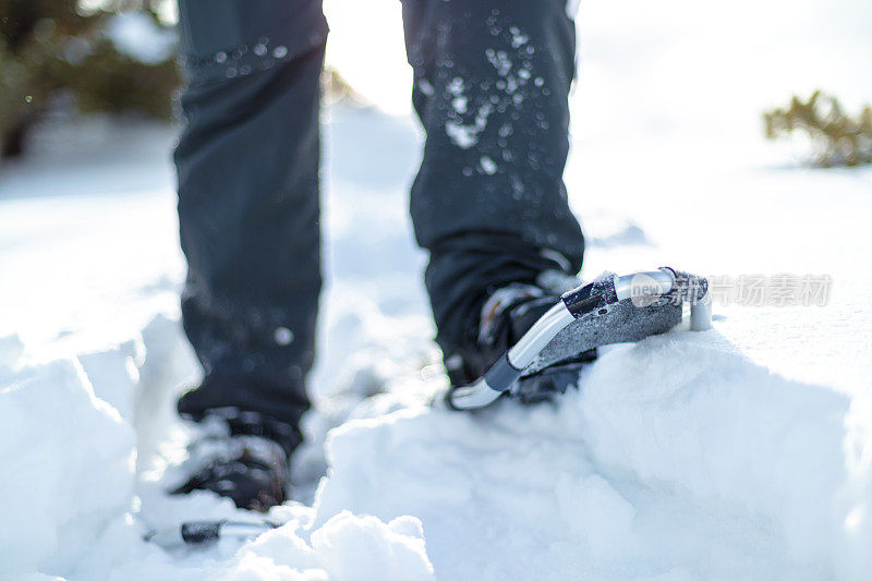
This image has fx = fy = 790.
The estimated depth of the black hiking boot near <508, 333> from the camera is 36 in.
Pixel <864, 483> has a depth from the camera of 23 in.
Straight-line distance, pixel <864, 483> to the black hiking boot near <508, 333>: 16 in.
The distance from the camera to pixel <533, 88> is 38 in.
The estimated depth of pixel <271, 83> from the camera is 42 in.
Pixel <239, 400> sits 44 in from the camera.
